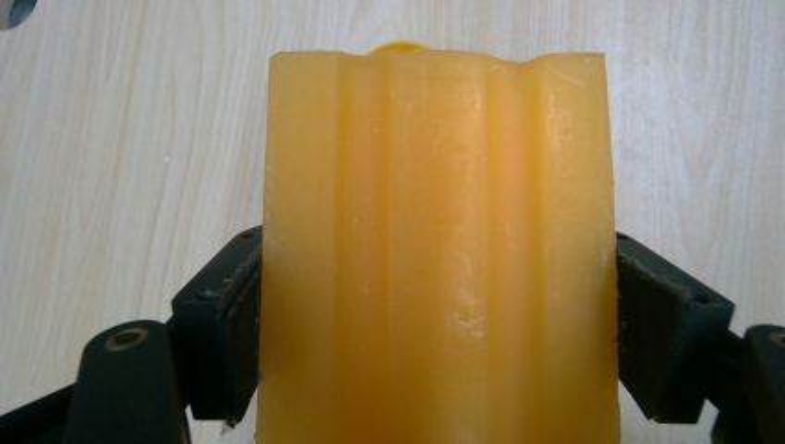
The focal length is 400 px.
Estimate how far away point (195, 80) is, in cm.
25.4
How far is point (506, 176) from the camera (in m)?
0.074
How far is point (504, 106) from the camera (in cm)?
7.5
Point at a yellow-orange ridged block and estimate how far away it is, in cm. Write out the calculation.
Position in the image: (439, 271)
Edges: (263, 246), (613, 246)
Span in pixels = 613 - 263 = 350 px
Actual span ~ 6.6 cm
Distance from the camera = focal length * actual span / span in pixels = 400 * 6.6 / 350 = 7.5 cm
